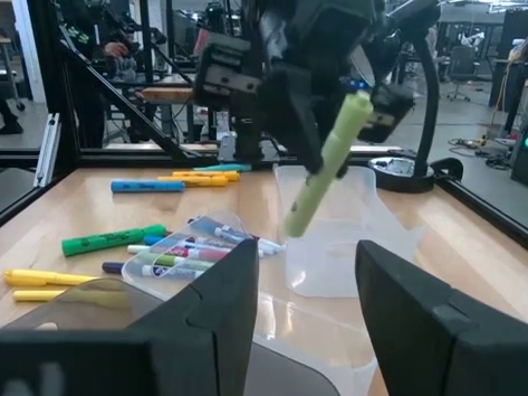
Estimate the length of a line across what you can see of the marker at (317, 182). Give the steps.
Real size ≈ 10.1 cm
Endpoints: (288, 236), (366, 92)
Apparent size = sqrt((366 - 288)^2 + (236 - 92)^2) = 164 px
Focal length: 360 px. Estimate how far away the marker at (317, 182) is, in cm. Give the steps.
Depth = focal length * real size / apparent size = 360 * 10.1 / 164 = 22.2 cm
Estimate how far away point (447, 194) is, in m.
0.663
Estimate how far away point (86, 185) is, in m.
0.666
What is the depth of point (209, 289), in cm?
7.4
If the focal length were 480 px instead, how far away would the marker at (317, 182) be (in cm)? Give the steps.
Depth = focal length * real size / apparent size = 480 * 10.1 / 164 = 29.6 cm
